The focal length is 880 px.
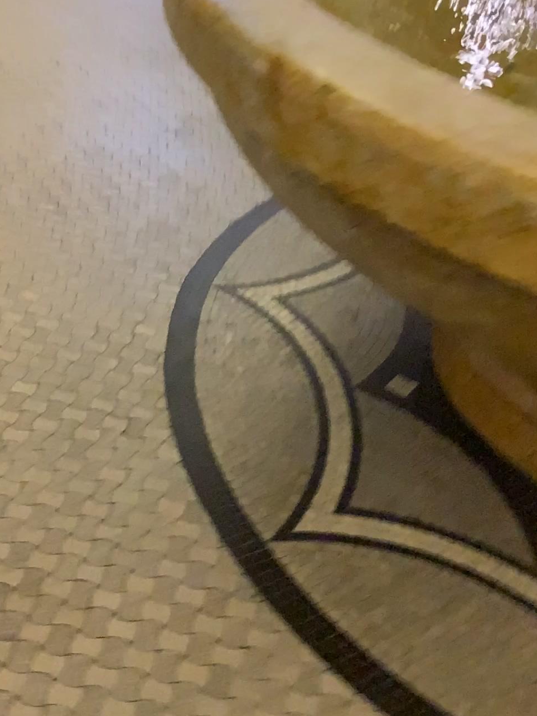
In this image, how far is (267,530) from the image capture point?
4.65ft

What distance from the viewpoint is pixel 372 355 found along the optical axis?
70.2 inches

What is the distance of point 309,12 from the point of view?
3.27 feet

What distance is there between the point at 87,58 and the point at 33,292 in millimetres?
1305

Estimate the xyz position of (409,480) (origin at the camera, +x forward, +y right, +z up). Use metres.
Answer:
(1.52, 0.24, -0.21)

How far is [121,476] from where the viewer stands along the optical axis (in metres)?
1.49

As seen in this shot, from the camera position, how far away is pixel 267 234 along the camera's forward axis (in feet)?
6.81

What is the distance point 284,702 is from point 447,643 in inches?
10.2

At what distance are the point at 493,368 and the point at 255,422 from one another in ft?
1.45

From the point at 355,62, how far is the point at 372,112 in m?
0.10

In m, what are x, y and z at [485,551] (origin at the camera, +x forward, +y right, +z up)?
(1.42, 0.34, -0.31)

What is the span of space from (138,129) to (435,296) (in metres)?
1.75

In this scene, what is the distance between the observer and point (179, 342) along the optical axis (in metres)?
1.77

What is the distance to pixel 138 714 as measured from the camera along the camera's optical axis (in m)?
1.17

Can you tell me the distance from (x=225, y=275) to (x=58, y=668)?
38.6 inches

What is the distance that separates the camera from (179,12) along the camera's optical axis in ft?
3.61

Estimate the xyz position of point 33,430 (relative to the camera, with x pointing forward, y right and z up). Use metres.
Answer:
(1.56, -0.42, -0.13)

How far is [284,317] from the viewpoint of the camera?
186 cm
